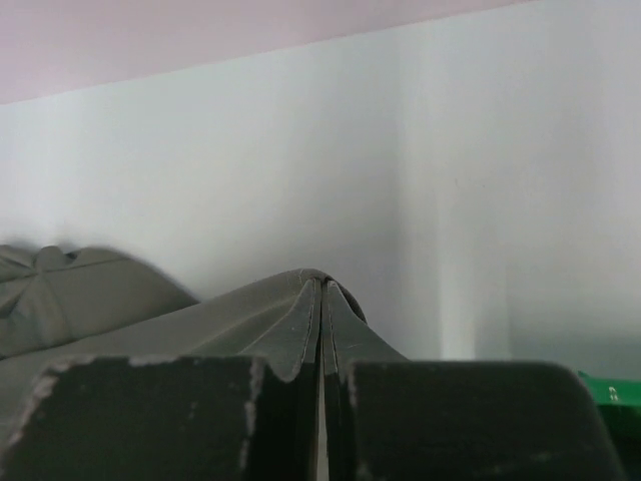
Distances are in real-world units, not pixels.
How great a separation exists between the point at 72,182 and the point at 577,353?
0.503 meters

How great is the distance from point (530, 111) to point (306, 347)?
295 millimetres

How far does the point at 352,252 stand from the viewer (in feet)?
1.060

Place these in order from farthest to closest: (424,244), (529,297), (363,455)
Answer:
(424,244) > (529,297) > (363,455)

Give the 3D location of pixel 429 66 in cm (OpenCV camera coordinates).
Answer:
(9.1, -14.5, 32.9)

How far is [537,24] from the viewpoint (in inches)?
12.03

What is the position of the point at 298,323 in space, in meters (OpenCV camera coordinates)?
(-0.006, 0.021, 0.099)

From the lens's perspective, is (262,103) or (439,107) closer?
(439,107)

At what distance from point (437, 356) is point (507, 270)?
8.1 centimetres

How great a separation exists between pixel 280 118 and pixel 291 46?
0.064 metres

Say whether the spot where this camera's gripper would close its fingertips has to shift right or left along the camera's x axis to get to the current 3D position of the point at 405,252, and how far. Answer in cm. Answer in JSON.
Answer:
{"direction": "right", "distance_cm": 6.7}

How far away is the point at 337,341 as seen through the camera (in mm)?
86

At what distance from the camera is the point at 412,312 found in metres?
0.299

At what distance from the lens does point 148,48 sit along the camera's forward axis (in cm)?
35.9

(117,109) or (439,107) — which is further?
(117,109)

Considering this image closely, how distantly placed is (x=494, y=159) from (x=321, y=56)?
0.181 meters

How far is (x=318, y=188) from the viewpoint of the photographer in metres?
0.342

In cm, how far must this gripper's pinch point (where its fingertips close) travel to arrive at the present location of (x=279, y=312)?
17.1

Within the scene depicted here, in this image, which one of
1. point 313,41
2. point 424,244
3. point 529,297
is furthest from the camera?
point 313,41

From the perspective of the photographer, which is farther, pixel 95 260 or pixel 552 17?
pixel 95 260

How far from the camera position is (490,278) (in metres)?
0.285

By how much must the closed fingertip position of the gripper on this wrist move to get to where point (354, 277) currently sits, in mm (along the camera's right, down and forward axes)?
(28, 14, 170)

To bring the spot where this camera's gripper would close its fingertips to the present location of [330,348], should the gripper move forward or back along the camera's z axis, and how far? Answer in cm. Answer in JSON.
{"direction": "back", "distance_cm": 6.6}

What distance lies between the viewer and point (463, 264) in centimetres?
29.3

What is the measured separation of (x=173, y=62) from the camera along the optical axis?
0.381 meters

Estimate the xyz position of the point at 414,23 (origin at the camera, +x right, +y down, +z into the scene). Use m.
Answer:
(0.078, -0.181, 0.327)
